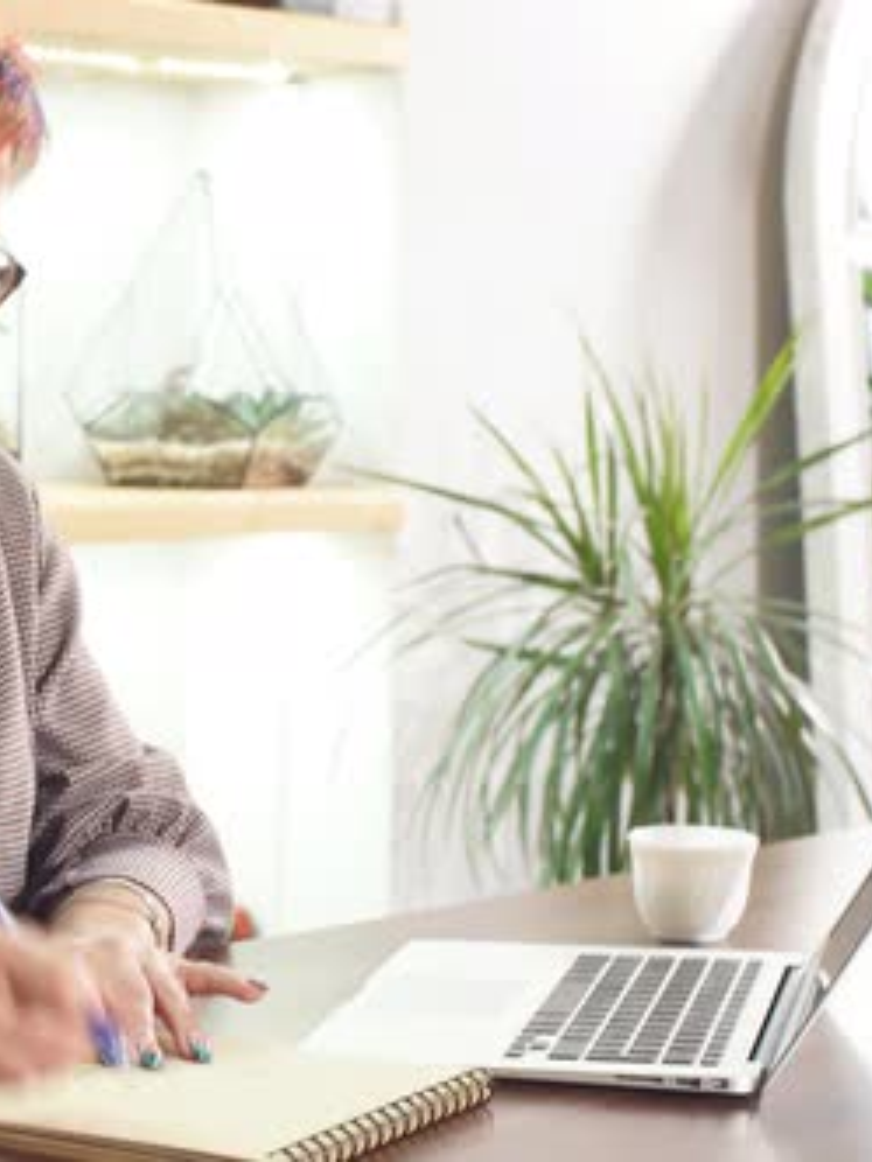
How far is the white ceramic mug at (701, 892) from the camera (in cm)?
200.4
